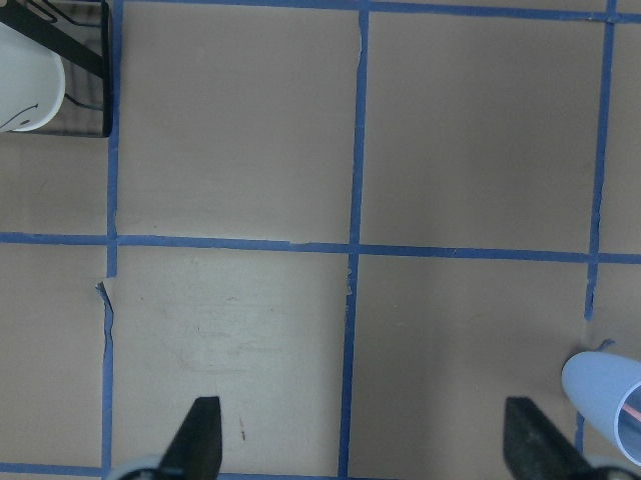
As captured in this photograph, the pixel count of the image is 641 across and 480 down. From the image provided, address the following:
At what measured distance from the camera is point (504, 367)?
47.2 cm

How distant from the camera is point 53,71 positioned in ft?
1.211

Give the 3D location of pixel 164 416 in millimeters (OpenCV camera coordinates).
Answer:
(-161, 177, 471)

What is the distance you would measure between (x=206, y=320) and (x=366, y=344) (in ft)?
0.531

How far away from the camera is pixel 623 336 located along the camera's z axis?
47.1 cm

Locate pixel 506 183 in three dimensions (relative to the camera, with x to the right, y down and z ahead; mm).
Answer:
(182, -58, 463)

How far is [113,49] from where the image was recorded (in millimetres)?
452

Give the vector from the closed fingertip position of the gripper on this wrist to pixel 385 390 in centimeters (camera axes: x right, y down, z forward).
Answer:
(5.0, 9.4, 31.1)

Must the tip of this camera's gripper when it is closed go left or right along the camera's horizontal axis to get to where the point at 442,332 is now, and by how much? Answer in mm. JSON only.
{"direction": "right", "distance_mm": 108}

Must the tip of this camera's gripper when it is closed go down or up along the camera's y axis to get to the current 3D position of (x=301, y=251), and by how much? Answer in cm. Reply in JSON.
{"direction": "up", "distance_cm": 4.8}

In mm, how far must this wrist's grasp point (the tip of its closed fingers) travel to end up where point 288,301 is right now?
310

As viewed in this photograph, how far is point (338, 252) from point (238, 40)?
22.9 centimetres

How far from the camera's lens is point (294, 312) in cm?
46.7

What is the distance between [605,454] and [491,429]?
0.403 ft

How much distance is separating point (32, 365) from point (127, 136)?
0.821ft

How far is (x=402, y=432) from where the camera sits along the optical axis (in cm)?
47.4

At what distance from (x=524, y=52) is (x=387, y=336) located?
31.3 centimetres

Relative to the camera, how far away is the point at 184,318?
46.6cm

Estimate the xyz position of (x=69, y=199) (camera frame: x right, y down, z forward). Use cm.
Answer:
(-25.1, -4.2, 45.9)

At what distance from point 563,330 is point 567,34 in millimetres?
295

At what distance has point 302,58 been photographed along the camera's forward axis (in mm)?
455

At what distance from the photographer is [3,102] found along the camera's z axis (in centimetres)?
32.3
